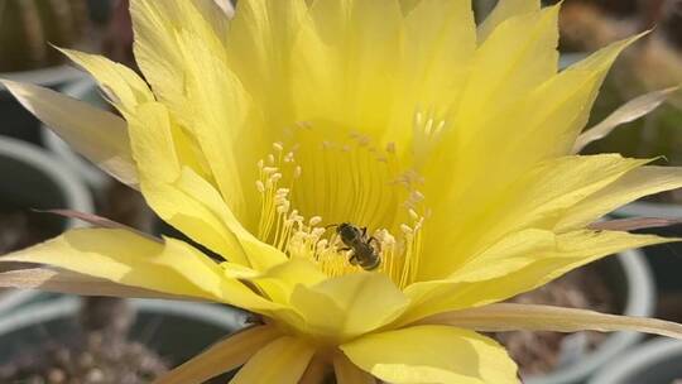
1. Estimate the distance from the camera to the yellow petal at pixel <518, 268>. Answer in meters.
0.271 meters
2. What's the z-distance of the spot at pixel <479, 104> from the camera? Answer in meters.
0.306 meters
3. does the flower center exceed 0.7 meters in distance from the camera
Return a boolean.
False
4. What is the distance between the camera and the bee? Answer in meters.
0.310 meters
